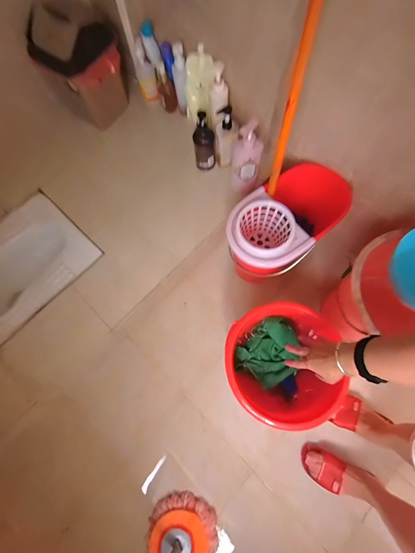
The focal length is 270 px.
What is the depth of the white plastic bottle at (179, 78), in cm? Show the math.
Endpoints: (176, 41), (182, 114)
Actual size ≈ 26.1 cm
Size in the image = √((182 - 176)² + (114 - 41)²) = 73 px
Distance = focal length × actual size / size in the image = 270 × 26.1 / 73 = 96.5 cm
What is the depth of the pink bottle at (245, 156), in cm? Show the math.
Endpoints: (255, 118), (238, 193)
Actual size ≈ 23.8 cm
Size in the image = √((255 - 238)² + (193 - 118)²) = 77 px
Distance = focal length × actual size / size in the image = 270 × 23.8 / 77 = 83.5 cm
